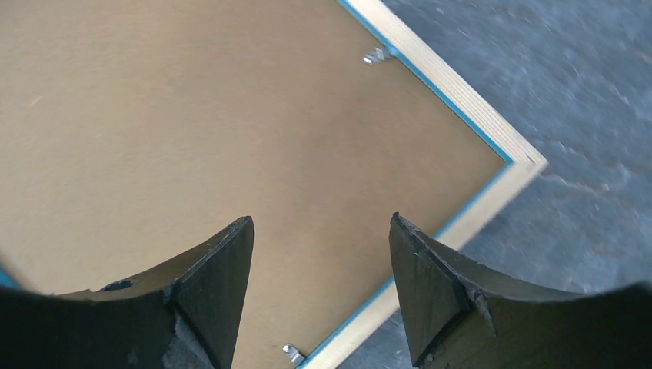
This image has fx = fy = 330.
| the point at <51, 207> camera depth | 240 mm |
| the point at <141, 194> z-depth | 234 mm |
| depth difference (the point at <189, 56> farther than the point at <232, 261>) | 118 mm |
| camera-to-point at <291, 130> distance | 227 mm |
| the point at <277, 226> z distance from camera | 230 mm |
